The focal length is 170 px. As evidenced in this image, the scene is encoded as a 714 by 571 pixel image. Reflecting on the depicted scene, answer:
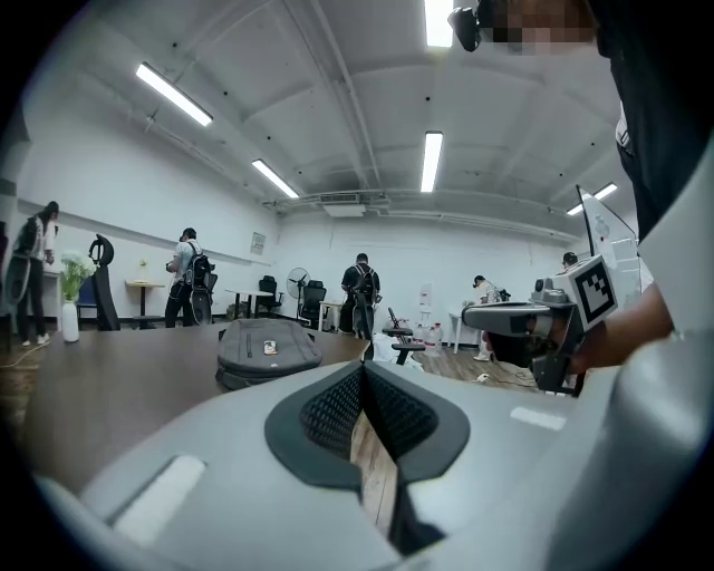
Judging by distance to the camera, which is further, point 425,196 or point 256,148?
point 425,196

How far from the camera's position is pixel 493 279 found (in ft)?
10.383

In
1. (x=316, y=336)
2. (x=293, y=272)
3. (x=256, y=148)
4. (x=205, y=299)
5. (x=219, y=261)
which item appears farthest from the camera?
(x=293, y=272)

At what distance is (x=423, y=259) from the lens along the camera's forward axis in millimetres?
3558

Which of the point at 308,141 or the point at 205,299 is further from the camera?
the point at 308,141

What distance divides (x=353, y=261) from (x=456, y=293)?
7.965 ft

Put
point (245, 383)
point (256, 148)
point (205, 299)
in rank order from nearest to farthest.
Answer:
point (245, 383) → point (205, 299) → point (256, 148)

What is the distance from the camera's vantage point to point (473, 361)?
2384mm

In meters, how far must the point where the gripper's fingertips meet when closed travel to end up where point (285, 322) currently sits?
0.710

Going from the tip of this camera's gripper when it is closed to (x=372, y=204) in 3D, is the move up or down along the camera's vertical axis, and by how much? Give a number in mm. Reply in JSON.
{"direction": "up", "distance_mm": 1679}

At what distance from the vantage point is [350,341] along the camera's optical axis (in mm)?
891

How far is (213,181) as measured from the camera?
2388 millimetres

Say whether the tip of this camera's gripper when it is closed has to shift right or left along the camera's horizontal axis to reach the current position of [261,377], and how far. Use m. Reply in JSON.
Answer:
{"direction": "left", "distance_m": 0.251}

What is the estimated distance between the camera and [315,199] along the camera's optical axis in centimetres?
359.7

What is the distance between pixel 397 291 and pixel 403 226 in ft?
4.950

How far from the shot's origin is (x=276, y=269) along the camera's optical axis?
437.2 centimetres

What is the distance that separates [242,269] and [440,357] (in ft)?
14.954

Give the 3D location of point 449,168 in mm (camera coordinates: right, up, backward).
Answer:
(1687, 2113, -2607)

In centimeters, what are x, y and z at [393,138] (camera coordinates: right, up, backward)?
(54.0, 226.0, -217.9)

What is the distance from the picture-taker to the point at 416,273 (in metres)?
3.555

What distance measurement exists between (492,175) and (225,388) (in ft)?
14.027

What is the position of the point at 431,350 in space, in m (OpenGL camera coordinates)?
(1.281, -1.242, -2.744)

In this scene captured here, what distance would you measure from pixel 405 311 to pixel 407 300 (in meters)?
0.244

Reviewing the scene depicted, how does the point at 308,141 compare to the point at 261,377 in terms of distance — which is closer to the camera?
the point at 261,377

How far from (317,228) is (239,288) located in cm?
245.8

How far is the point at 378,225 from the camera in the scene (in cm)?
388.6

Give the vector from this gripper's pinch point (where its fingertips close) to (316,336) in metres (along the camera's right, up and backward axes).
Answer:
(-0.251, -0.260, -0.804)
